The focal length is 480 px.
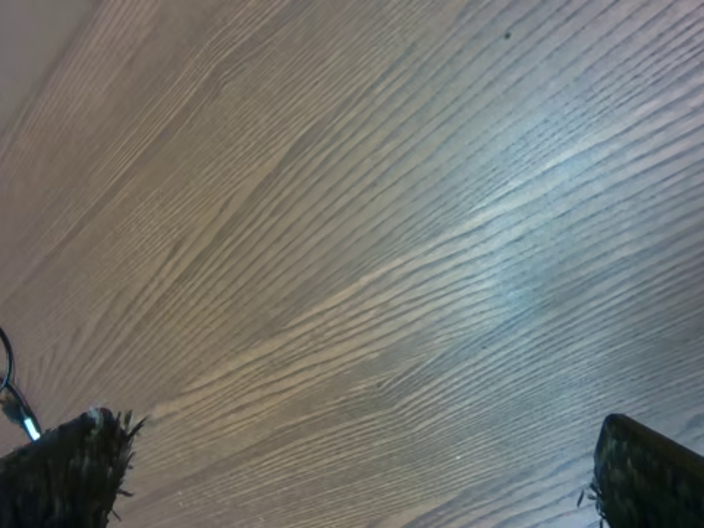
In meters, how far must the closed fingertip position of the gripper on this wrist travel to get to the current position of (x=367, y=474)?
0.294

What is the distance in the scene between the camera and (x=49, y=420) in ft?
1.835

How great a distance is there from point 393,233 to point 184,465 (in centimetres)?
30.9

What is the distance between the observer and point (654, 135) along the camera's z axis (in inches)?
10.16

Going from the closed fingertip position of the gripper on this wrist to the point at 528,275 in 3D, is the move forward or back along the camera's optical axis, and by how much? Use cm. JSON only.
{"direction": "forward", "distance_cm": 20.0}

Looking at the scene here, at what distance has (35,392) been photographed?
569mm

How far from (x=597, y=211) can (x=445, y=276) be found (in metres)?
0.102

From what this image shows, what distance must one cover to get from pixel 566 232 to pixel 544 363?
8.2 centimetres

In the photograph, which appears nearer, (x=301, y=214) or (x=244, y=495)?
(x=301, y=214)

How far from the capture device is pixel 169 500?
18.45 inches

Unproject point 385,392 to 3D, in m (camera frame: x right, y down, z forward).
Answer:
(0.025, 0.094, 0.349)

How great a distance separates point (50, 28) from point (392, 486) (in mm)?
536

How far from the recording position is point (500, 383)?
1.011ft

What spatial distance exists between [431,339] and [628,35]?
0.716 feet

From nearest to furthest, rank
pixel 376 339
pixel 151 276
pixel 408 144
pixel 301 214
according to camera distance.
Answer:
pixel 408 144, pixel 376 339, pixel 301 214, pixel 151 276

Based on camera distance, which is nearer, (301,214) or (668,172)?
(668,172)

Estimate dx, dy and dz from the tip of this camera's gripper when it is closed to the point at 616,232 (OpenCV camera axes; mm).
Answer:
(151, -53, 175)

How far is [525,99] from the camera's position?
0.951 feet

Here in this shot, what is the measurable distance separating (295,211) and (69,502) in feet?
1.010

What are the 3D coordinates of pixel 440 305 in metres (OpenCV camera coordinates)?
(0.061, 0.029, 0.324)

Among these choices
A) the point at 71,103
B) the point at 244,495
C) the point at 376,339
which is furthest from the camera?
the point at 71,103

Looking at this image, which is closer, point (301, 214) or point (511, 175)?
point (511, 175)

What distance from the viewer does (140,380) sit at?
0.478m

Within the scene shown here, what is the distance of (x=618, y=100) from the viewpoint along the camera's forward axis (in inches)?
10.46

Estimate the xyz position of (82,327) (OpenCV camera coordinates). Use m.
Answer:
(-0.288, 0.068, 0.517)

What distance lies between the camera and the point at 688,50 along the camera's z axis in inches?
9.76

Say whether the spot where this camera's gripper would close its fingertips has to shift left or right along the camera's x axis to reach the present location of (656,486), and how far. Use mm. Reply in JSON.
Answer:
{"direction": "right", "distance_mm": 47}
